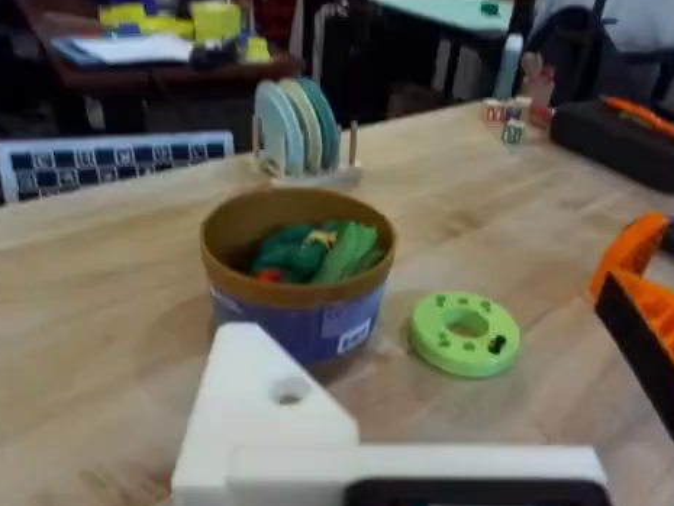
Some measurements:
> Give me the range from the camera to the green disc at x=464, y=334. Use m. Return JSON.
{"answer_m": 0.43}
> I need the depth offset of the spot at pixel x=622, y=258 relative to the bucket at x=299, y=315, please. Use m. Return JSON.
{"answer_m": 0.16}
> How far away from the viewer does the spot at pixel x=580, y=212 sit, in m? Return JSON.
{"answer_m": 0.65}
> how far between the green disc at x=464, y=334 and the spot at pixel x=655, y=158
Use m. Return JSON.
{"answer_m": 0.48}
